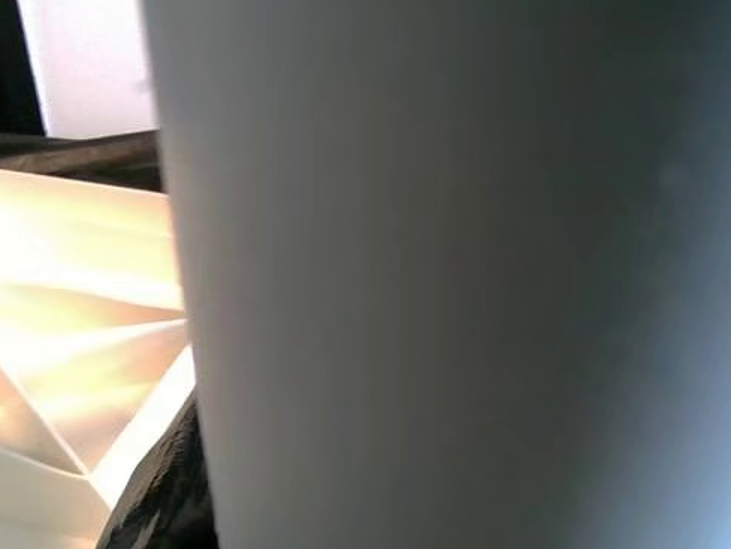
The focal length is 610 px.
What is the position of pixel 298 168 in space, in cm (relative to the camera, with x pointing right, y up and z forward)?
(-0.5, 0.9, 4.9)

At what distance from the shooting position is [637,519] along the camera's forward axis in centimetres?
5.6

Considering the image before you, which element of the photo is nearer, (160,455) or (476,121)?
(476,121)

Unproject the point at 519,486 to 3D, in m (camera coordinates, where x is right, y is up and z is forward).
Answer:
(0.014, -0.019, 0.055)

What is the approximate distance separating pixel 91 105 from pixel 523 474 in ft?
2.073

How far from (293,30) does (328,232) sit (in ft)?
0.051

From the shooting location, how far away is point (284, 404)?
5.7cm

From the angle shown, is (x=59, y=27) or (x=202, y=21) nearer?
(x=202, y=21)

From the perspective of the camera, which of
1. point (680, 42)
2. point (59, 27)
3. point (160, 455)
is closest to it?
point (680, 42)

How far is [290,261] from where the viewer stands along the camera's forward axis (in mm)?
52

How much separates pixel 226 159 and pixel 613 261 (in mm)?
33

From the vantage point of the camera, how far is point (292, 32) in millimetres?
45

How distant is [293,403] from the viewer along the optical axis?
5.6cm

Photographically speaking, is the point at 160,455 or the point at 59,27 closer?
the point at 160,455

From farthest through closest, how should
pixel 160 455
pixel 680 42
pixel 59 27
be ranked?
pixel 59 27 > pixel 160 455 > pixel 680 42

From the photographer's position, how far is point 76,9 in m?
0.552

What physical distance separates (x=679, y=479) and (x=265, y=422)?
39 mm

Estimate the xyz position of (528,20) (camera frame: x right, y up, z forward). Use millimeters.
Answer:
(11, 17, 42)

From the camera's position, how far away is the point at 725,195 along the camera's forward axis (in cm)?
4.5

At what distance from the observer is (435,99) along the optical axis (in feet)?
0.144

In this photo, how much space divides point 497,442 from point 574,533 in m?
0.013

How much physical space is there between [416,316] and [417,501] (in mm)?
19

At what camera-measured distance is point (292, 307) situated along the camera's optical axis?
53 mm
